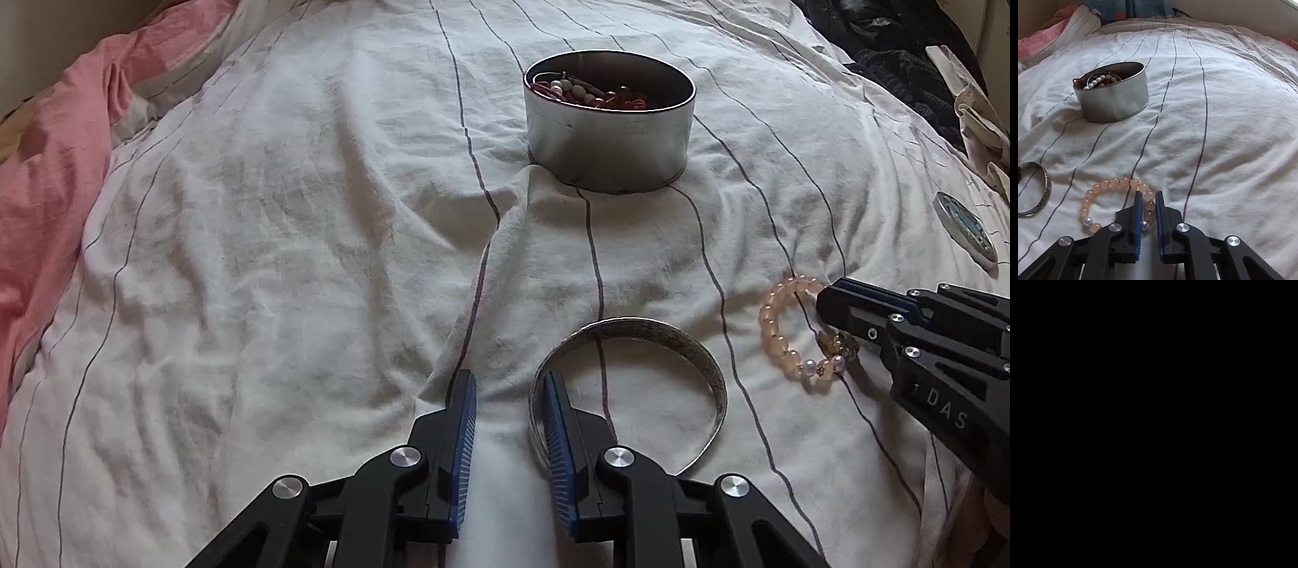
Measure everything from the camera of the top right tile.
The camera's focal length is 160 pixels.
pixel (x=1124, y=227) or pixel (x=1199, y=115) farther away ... pixel (x=1199, y=115)
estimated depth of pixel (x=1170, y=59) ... 32.2 cm
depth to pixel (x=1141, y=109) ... 20.0 cm
